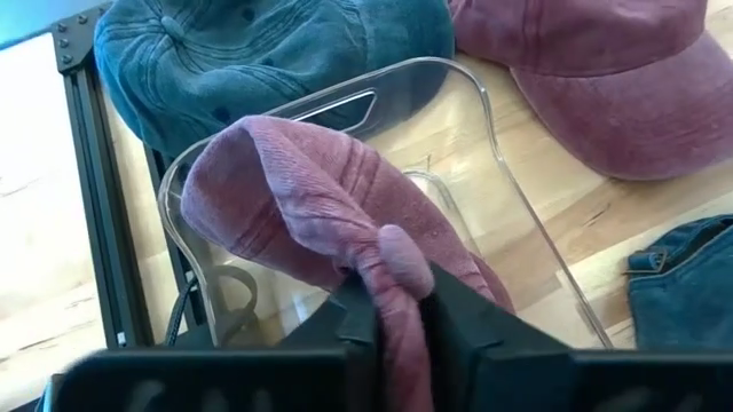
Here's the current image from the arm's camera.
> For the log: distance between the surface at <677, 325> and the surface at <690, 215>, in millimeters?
95 millimeters.
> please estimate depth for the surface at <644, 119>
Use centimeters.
24.5 centimeters.
